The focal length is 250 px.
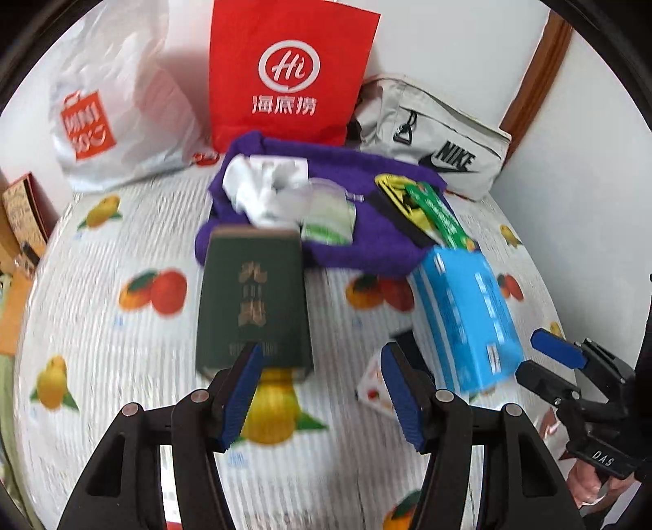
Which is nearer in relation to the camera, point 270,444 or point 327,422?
point 270,444

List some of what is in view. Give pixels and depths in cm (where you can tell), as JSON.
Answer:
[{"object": "purple cloth", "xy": [326, 248], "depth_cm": 24.3}, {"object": "worktop", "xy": [102, 326]}]

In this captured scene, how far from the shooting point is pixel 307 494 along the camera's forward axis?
0.496ft

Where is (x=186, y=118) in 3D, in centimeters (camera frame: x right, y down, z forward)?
(-19.9, -24.2, 26.7)

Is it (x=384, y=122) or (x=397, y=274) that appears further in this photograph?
(x=384, y=122)

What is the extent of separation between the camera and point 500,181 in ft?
1.871

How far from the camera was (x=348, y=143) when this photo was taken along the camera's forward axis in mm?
449

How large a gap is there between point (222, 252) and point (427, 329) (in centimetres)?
22.4

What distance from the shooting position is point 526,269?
0.379 m

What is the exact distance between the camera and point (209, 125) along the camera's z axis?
0.323 metres

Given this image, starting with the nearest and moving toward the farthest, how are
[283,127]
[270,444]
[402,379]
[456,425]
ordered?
[456,425]
[402,379]
[270,444]
[283,127]

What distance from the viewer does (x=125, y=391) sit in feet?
0.519

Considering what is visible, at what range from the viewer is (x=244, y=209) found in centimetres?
23.7

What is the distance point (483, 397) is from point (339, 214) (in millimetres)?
271

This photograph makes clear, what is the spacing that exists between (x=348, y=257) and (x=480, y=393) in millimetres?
221

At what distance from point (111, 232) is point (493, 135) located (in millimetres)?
683

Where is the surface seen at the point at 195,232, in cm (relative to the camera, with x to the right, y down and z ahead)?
(-14.7, -5.9, 26.1)

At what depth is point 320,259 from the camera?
9.95 inches
